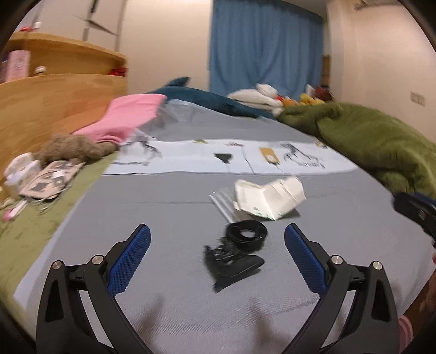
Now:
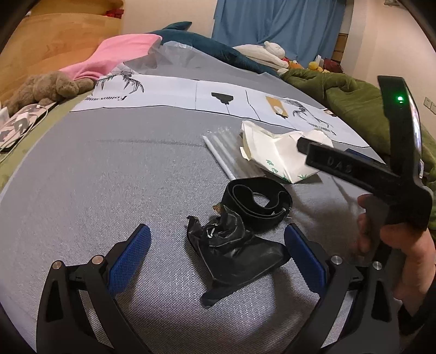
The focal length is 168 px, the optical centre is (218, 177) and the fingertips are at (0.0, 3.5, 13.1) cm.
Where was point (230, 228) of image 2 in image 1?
[228, 250]
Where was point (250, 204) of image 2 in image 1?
[240, 236]
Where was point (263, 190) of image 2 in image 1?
[250, 227]
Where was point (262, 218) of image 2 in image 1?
[247, 243]
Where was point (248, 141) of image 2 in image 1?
[239, 196]
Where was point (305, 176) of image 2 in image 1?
[283, 213]
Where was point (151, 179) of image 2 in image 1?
[176, 227]
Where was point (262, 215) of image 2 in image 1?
[247, 241]
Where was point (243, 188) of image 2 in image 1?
[236, 227]
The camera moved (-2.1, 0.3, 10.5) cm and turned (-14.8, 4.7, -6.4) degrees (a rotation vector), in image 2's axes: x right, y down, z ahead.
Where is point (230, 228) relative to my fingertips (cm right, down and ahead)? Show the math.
Match in image 1: (228, 250)
Lens distortion: too large to triangulate
Depth ≈ 11.2 cm
Right of the camera = (x - centre x) · depth / focal length = (230 - 218) · 11.2 / 168 = 0.8 cm
Down from the camera = (y - centre y) · depth / focal length = (228 - 177) · 11.2 / 168 = 3.4 cm
From the fingertips = (right, down, depth) - fingertips = (0.8, 3.4, 11.2) - (0.0, 3.5, 13.1) = (0.8, -0.1, -1.9) cm
Would the fingertips close on that exact spot? yes
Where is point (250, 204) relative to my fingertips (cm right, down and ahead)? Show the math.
Match in image 1: (240, 236)
Lens distortion: small
Corrected for the turn = (240, 236) rotated by (14.8, -4.7, 6.4) degrees = (221, 191)
Disparity in x = 221 - 250 = -29 px
Pixels from centre = 221 - 218 = 3 px
Depth = (focal length · move right - pixels from centre · move ahead) / disparity = (168 · (-2.1) - 3 · 10.5) / (-29) = (-352.8 - 31.5) / (-29) = -384.3 / (-29) = 13.3 cm
Right of the camera = (x - centre x) · depth / focal length = (250 - 218) · 13.3 / 168 = 2.5 cm
Down from the camera = (y - centre y) · depth / focal length = (204 - 177) · 13.3 / 168 = 2.1 cm
From the fingertips = (right, down, depth) - fingertips = (2.5, 2.1, 13.3) - (0.0, 3.5, 13.1) = (2.5, -1.4, 0.2) cm
Would the fingertips close on that exact spot? maybe
